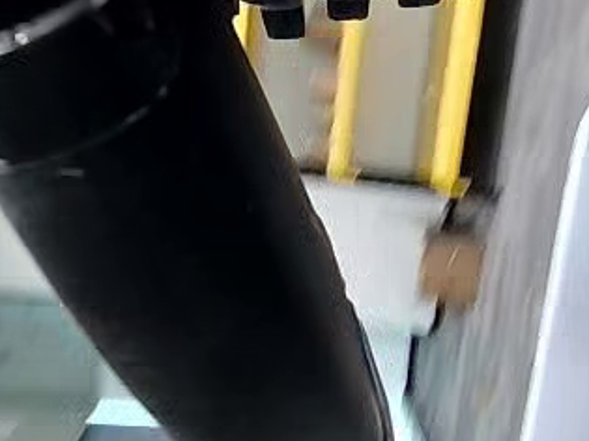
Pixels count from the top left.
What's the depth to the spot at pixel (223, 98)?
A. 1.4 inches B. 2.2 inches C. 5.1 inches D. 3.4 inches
B
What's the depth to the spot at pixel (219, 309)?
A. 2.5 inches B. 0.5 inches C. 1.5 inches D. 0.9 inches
A
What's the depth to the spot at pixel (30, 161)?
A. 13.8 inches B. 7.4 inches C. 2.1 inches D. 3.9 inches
C
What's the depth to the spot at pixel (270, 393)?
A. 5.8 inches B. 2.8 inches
B
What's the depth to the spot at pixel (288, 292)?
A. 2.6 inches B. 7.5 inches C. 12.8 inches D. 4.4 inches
A
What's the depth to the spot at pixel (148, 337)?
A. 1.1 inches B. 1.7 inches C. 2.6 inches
C
